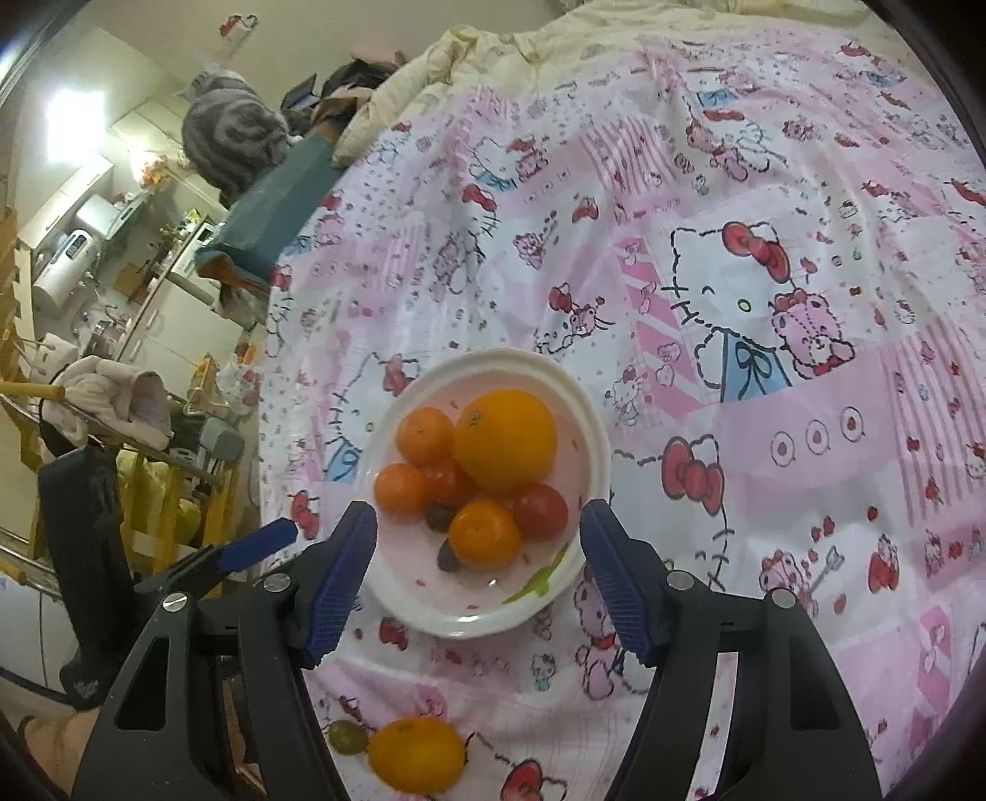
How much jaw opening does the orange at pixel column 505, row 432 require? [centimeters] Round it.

6

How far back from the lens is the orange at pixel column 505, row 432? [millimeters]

210

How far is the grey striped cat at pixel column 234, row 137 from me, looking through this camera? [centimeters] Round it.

41

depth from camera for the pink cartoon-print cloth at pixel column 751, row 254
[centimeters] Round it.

18

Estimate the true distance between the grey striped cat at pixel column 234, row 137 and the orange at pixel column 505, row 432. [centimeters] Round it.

66

